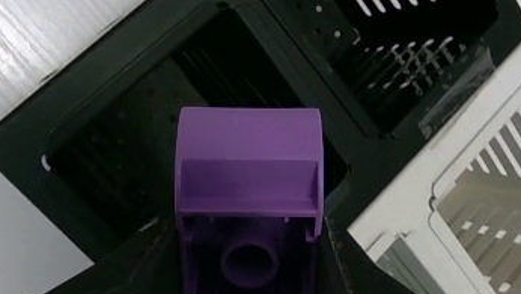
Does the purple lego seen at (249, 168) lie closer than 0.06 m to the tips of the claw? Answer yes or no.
Yes
